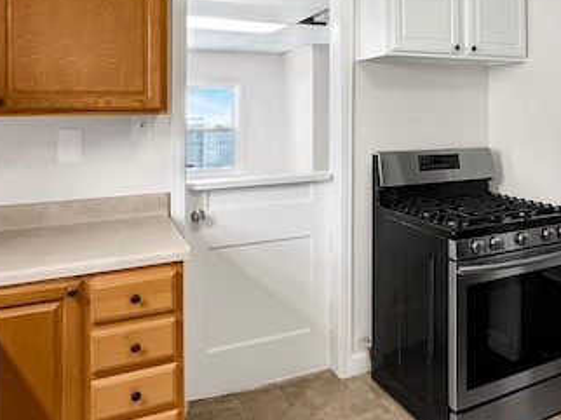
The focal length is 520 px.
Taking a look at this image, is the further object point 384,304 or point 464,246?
point 384,304

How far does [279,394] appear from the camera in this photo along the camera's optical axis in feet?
9.23

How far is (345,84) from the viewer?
104 inches

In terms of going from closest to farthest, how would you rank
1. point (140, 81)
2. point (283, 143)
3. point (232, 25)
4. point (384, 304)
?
1. point (140, 81)
2. point (384, 304)
3. point (232, 25)
4. point (283, 143)

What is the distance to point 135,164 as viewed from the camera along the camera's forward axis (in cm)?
237

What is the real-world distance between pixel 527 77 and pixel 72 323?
2413 millimetres

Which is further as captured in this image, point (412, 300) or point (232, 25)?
point (232, 25)

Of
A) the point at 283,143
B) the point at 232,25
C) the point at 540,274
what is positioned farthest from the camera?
the point at 283,143

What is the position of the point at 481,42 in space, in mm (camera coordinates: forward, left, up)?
(2516, -1040, 860)

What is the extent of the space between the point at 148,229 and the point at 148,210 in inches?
10.2

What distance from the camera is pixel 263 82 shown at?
657 cm

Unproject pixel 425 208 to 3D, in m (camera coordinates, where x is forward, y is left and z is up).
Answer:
(2.55, -0.72, 0.01)

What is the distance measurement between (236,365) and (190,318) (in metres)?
0.37

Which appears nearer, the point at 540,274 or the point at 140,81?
the point at 140,81

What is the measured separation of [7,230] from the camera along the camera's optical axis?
2.22 m

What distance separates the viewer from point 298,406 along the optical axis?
269 cm

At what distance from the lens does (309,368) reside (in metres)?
2.99

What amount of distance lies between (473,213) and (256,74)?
4.65 m

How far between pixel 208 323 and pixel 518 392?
148 centimetres

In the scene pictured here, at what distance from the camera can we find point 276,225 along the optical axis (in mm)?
2794

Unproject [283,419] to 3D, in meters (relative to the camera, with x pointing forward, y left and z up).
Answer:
(2.60, -0.03, -0.93)

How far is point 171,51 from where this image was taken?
2.31 metres

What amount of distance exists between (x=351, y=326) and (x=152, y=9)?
1.88 meters
